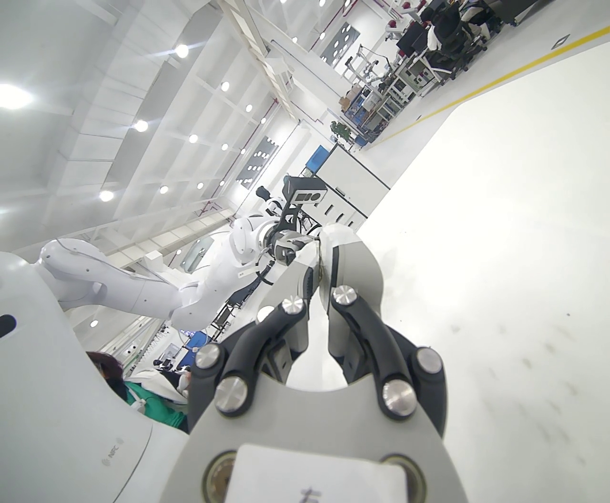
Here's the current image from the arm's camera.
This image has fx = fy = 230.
How far are point (450, 26) and point (249, 339) from each other in m? Format: JSON
Answer:
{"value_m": 5.17}
How far off is point (193, 163) from whoever took this picture in m? Format: JSON
Answer:
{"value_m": 5.19}
Estimate the distance from the camera to point (481, 32). Answer in m. Format: JSON
Answer:
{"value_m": 3.33}
